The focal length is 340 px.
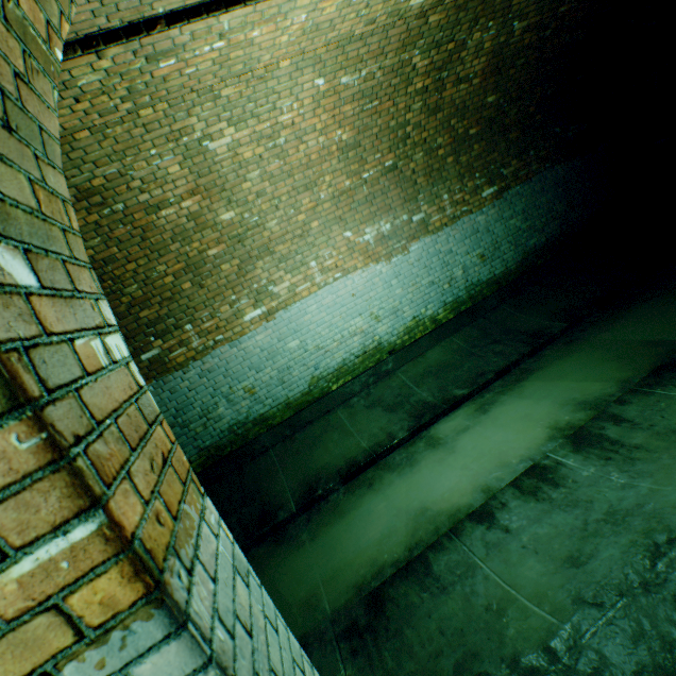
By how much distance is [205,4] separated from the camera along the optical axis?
2.56m

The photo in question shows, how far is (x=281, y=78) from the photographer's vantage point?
3.84m

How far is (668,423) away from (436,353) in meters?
3.39

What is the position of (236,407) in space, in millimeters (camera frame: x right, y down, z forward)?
(-1644, 1125, 5507)

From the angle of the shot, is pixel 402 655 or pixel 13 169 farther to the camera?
pixel 402 655

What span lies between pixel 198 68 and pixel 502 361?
17.3ft

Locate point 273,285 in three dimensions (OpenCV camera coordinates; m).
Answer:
(-1.03, -0.85, 5.47)

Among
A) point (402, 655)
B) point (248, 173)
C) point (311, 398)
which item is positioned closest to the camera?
point (402, 655)

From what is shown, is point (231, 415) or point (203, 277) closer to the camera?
point (203, 277)

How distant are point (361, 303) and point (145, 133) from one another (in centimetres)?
377

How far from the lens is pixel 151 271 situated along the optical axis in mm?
4719

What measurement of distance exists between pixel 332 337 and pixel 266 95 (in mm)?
3493

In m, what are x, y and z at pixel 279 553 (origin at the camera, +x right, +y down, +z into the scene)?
(-0.69, 2.52, 3.99)

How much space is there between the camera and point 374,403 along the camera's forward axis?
224 inches

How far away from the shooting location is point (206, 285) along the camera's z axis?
511 cm

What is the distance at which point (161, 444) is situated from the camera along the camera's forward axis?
0.89 m

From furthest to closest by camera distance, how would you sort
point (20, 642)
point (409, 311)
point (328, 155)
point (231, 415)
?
1. point (409, 311)
2. point (231, 415)
3. point (328, 155)
4. point (20, 642)

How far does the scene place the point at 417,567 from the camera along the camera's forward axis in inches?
114

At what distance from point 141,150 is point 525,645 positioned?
5204 mm

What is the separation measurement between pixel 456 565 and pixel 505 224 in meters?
6.17

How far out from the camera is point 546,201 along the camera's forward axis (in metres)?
6.98

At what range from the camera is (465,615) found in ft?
7.66

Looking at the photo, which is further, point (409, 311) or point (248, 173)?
point (409, 311)
